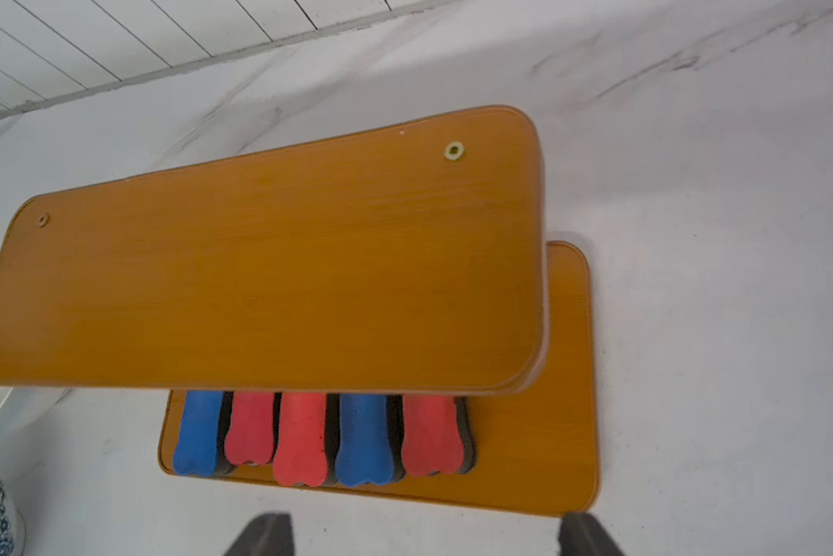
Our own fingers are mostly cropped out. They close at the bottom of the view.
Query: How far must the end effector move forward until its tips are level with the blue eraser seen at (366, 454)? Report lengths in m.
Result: Approximately 0.150 metres
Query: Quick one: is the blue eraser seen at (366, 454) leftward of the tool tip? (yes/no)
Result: Yes
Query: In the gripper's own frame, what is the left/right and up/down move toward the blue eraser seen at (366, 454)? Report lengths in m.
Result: 0.032 metres left, then 0.141 metres down
